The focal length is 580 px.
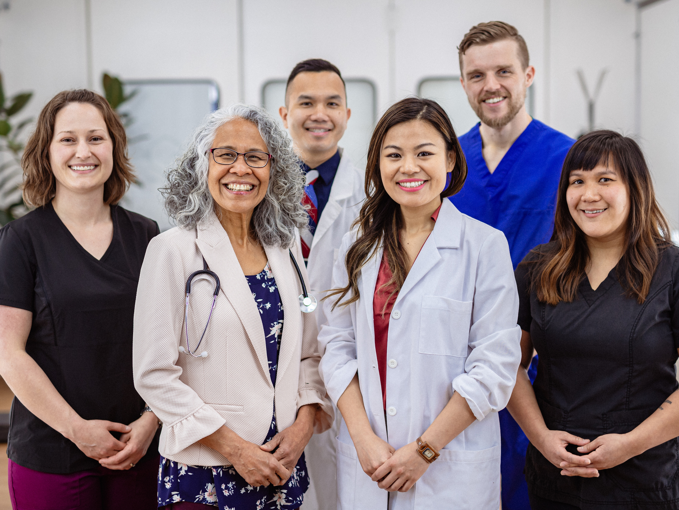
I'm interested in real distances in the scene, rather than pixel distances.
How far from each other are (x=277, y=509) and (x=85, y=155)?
1.17m

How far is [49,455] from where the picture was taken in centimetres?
170

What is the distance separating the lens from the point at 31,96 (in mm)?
4894

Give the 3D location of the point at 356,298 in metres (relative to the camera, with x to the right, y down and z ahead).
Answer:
(0.05, 0.12, 1.61)

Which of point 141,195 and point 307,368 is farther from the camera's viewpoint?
point 141,195

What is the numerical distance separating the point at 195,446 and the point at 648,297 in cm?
123

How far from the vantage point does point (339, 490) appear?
1.64 m

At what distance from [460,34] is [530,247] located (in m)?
3.32

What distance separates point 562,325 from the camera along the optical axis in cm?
156

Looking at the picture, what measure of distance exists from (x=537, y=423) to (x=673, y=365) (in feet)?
1.30

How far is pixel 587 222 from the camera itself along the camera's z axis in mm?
1580

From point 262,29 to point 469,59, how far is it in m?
3.13

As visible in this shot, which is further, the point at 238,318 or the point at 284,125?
the point at 284,125

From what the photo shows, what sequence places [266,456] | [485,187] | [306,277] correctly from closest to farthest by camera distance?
[266,456] < [306,277] < [485,187]

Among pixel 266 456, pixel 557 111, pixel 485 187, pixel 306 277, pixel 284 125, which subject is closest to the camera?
pixel 266 456

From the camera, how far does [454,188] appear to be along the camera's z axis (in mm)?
1706

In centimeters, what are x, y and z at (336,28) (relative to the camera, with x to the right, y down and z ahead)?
(-3, -192, 491)

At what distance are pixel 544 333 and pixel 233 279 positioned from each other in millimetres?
870

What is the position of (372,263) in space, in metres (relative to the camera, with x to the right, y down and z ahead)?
(0.10, 0.02, 1.64)

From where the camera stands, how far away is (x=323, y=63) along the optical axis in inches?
93.3

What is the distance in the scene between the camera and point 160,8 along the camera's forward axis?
16.3 feet

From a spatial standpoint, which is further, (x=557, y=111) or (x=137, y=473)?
(x=557, y=111)

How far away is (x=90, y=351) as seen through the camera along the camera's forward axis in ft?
5.69
